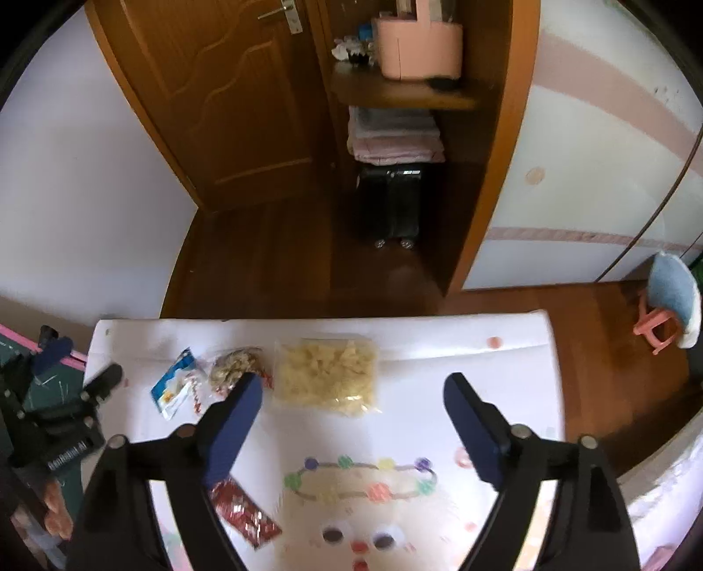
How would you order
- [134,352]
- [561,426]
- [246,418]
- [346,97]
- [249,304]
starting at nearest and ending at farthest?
[246,418] → [561,426] → [134,352] → [346,97] → [249,304]

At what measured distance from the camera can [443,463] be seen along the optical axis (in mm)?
187

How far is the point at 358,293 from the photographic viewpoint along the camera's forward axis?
100.5 centimetres

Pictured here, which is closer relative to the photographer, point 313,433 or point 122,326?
point 313,433

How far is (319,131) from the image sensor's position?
38.84 inches

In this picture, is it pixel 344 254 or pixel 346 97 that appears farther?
pixel 344 254

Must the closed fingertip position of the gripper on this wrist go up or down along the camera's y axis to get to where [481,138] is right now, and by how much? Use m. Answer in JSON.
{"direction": "up", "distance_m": 0.370}

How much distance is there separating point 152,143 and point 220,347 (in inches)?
50.86

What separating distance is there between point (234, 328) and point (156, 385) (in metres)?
0.118

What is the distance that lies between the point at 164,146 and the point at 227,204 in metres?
0.514

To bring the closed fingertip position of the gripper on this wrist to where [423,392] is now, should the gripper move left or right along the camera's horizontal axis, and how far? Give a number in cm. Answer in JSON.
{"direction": "right", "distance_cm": 6.0}

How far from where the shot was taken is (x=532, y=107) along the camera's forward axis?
1.012ft

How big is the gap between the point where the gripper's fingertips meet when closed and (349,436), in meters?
0.111

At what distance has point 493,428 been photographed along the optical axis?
6.9 centimetres

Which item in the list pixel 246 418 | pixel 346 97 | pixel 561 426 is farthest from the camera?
pixel 346 97

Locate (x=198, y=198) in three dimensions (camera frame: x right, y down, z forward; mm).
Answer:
(-861, -583, 1244)

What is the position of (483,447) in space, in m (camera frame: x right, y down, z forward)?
(0.041, 0.046, 0.069)

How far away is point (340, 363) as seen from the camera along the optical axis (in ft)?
0.680

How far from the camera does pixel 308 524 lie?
0.573ft

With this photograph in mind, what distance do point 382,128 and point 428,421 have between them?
31.69 inches

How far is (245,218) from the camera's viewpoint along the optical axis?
127.3cm

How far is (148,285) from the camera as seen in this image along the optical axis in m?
0.951

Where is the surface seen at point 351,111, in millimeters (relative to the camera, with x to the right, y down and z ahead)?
(-3, -669, 769)

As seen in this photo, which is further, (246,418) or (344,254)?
(344,254)

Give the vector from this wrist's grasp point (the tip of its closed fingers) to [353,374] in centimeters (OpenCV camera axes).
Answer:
(0.0, 1.9, 7.4)

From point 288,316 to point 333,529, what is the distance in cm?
87.3

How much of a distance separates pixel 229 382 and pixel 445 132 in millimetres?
775
